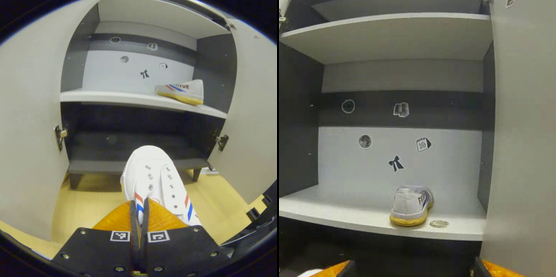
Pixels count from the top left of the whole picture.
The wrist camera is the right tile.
In camera coordinates, the shelf located at <377, 214> has a depth of 45.6 centimeters.
In camera coordinates, the point at <483, 138> has a depth of 59.8 centimeters.
In camera coordinates, the point at <367, 163> has a depth of 66.4 centimeters.
In camera coordinates, the point at <386, 3> has a depth of 54.7 centimeters.
In camera coordinates, the point at <467, 47> has a depth of 53.8 centimeters.
In camera coordinates, the point at <513, 126> has a depth of 27.5 centimeters.
The direct distance between the shelf located at <377, 214> and the point at <483, 138> works out to 34.7 centimeters.
